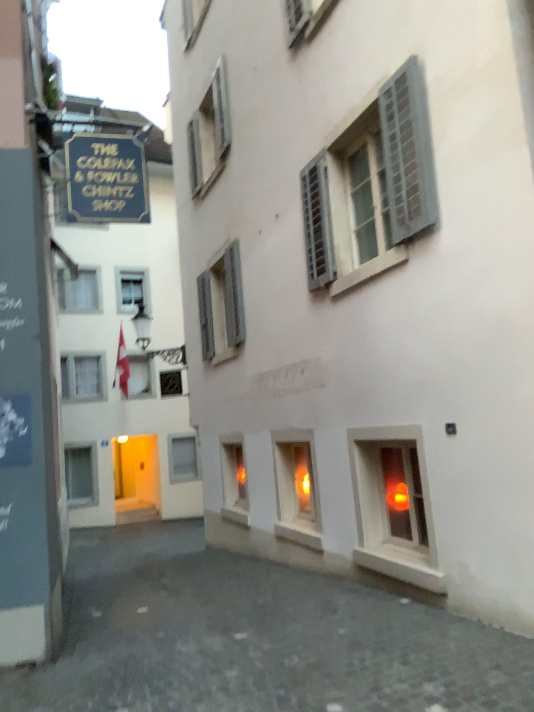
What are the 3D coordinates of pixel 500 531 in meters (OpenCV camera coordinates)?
(1.58, 1.23, 3.96)

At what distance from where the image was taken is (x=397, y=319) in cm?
497

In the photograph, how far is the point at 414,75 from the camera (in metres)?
4.64

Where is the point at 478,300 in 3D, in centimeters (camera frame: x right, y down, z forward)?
(149, -34, 411)

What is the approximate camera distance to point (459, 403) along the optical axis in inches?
171

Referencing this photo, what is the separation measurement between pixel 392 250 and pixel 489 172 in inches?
44.6

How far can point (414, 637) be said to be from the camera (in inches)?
158

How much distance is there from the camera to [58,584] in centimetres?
441

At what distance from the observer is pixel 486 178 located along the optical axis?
4027 millimetres

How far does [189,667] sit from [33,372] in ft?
7.62

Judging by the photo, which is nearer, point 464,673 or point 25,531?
point 464,673

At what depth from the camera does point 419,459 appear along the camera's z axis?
4.89 metres

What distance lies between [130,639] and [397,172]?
4.27 m

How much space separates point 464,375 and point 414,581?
1.87 metres

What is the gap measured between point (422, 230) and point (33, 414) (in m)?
3.28

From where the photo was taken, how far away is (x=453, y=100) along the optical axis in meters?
4.30

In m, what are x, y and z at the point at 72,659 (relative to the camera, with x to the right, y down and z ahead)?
(-1.37, 2.20, 4.17)

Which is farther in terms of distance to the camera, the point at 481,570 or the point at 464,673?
the point at 481,570

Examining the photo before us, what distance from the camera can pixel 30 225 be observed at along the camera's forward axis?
457cm

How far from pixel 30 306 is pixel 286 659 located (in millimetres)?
3115
